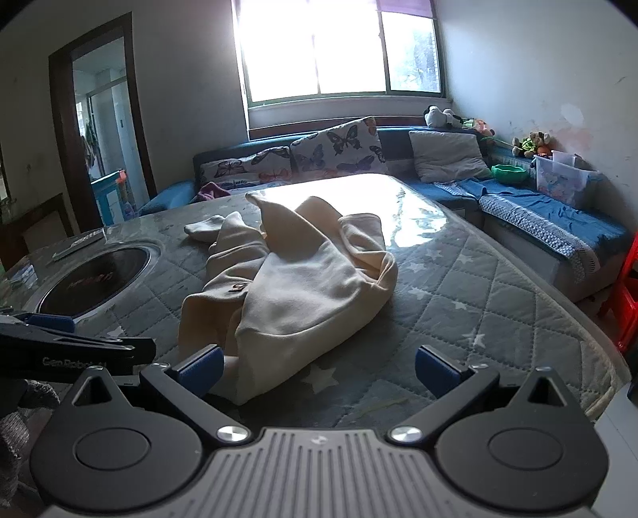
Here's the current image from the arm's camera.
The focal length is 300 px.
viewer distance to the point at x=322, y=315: 20 cm
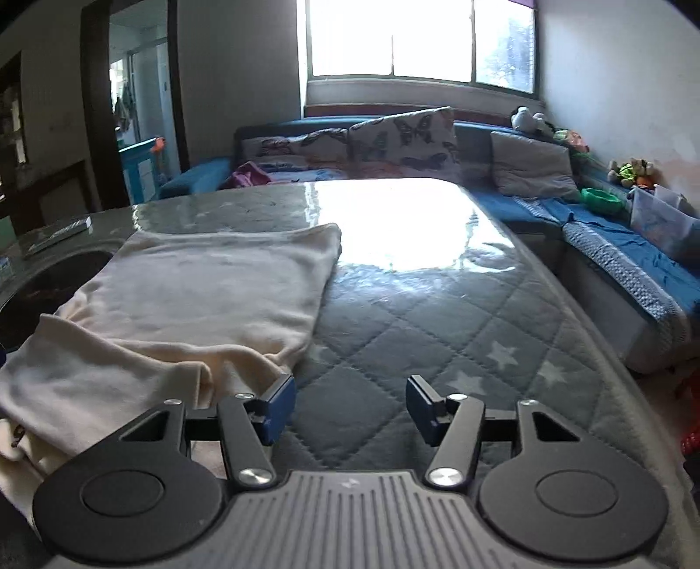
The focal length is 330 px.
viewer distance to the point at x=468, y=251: 31 cm
